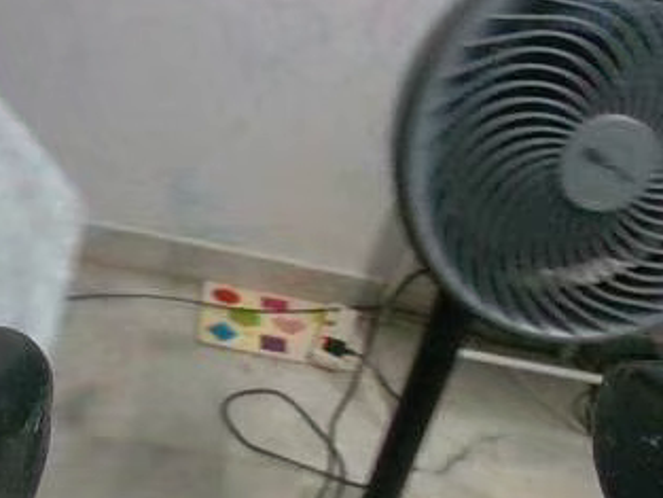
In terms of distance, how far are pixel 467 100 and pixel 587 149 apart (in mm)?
84

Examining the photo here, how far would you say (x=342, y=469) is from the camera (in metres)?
1.23

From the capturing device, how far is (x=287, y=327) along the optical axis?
1.51m

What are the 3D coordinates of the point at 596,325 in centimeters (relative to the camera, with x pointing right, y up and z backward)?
(18.3, -5.4, -60.7)

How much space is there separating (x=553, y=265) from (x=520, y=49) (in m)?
0.15

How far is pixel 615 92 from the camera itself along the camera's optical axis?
0.57 m

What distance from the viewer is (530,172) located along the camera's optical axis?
0.58 meters

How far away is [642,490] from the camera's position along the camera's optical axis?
0.09 metres

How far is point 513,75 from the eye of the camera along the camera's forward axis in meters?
0.56

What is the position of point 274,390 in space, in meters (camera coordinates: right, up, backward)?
(-0.091, -0.227, -1.345)

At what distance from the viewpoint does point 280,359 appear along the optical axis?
142.2 centimetres

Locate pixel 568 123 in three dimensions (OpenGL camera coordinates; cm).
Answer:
(15.0, 7.8, -56.9)

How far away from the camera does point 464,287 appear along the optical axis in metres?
0.59

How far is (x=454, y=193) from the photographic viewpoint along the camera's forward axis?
0.58 metres
